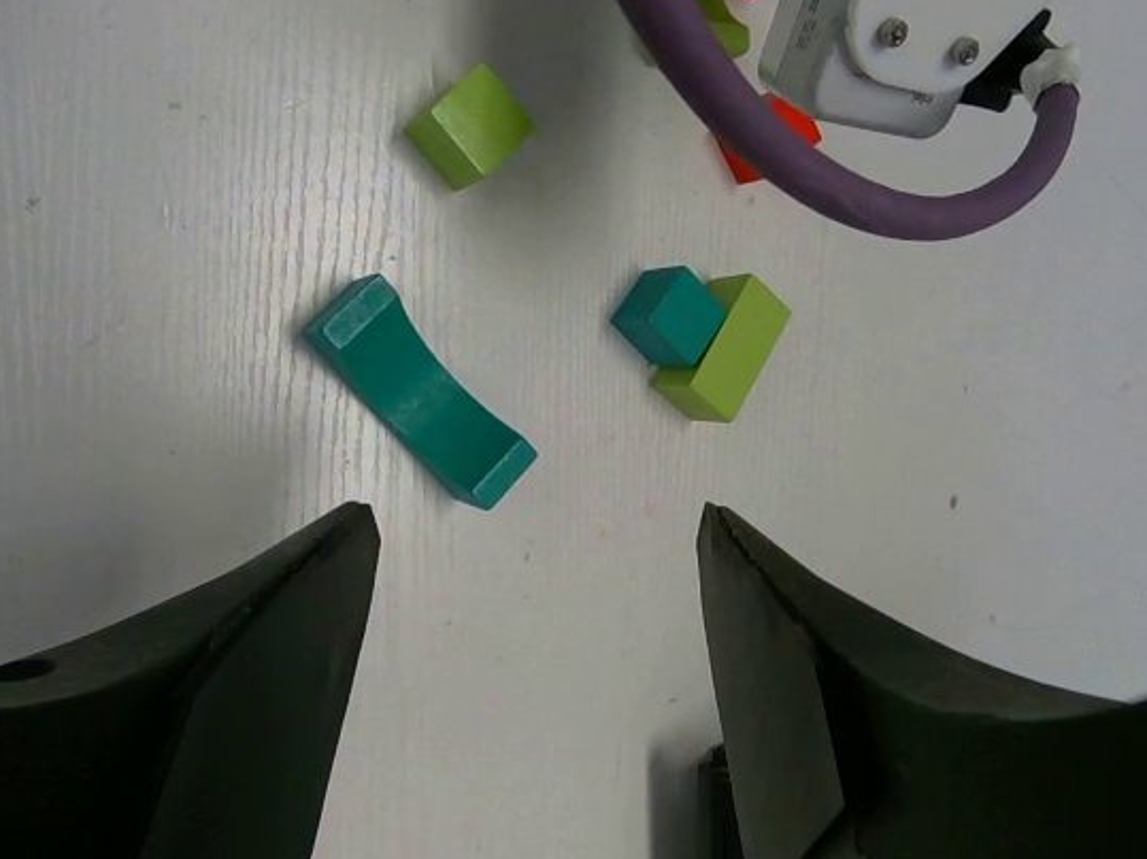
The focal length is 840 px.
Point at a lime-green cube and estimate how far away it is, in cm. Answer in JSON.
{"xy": [469, 124], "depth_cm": 24.5}
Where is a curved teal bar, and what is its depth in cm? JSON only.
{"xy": [422, 390], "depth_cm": 25.7}
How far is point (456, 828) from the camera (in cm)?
28.5
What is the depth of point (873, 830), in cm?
6.7
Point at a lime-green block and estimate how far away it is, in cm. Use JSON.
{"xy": [724, 347], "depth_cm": 29.7}
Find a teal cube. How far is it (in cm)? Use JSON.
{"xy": [667, 315], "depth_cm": 28.4}
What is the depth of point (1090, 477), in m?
0.465
